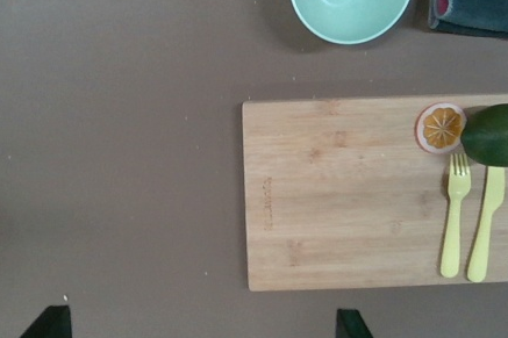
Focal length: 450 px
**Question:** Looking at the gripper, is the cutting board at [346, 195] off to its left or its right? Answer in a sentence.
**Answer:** For alignment with the cutting board at [346, 195], the direction of travel is right.

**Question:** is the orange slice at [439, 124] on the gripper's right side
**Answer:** yes

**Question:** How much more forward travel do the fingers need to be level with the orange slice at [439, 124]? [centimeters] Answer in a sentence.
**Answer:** To be level with the orange slice at [439, 124], the gripper must still advance 34.3 centimeters.

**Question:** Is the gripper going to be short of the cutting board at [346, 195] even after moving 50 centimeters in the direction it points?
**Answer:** no

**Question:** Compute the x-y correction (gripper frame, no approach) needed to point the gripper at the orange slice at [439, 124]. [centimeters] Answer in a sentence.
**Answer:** Aligning the claw with the orange slice at [439, 124] in the end effector's frame takes 24.0 centimeters to the right and 5.6 centimeters up.

